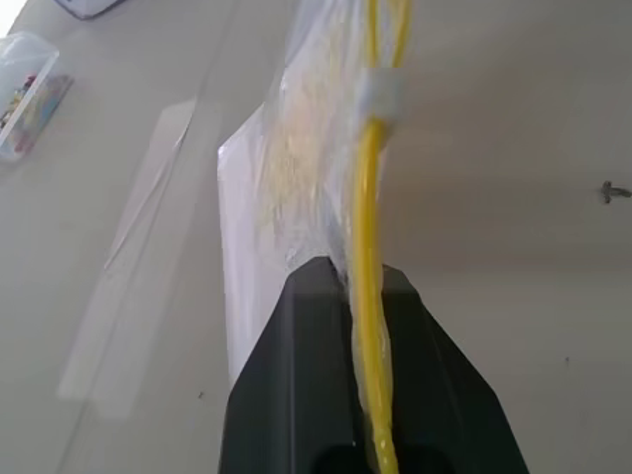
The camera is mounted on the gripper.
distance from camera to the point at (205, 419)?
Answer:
About 20.9 cm
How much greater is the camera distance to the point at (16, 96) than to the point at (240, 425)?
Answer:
About 39.4 cm
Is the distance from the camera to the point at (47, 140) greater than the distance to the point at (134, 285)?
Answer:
Yes
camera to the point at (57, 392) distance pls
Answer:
About 26.7 cm
